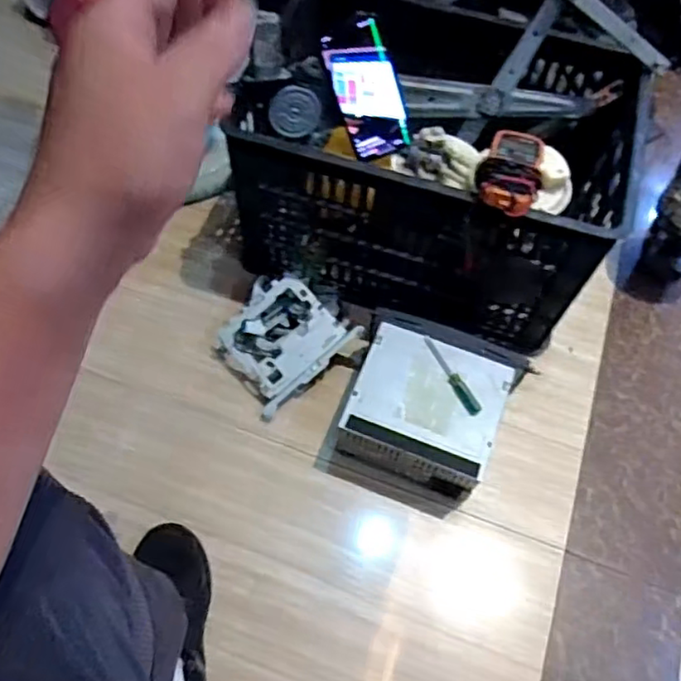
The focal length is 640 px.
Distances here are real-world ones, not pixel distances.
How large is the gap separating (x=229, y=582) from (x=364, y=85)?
63.4 cm

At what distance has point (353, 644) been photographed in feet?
2.50

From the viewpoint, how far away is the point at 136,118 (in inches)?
9.21

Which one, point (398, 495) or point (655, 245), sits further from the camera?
point (655, 245)

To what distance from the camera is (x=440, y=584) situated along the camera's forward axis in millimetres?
794

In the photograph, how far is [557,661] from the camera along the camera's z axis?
747 mm

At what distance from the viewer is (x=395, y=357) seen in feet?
2.68

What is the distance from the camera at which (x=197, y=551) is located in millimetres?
770

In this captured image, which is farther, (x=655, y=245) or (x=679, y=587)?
(x=655, y=245)

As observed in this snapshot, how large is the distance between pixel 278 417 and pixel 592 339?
50.0 cm

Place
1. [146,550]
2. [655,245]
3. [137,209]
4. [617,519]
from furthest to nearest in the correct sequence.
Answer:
[655,245]
[617,519]
[146,550]
[137,209]

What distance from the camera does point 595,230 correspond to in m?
0.72

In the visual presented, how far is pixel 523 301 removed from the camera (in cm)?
87.4

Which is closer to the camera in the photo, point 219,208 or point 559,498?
point 559,498

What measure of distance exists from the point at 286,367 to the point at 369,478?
18.9 centimetres

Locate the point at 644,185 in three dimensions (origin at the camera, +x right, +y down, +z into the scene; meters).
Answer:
(0.566, -0.287, 1.186)

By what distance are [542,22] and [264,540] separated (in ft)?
2.43

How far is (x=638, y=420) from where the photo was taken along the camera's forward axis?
0.92 metres

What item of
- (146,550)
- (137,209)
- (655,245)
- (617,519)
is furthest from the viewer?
(655,245)

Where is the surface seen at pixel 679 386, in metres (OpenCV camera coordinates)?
(0.506, 0.069, 0.952)

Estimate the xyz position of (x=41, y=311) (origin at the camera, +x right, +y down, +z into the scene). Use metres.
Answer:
(-0.112, -0.011, 0.240)

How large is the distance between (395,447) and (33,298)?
58.2 cm

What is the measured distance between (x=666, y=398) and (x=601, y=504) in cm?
21.0
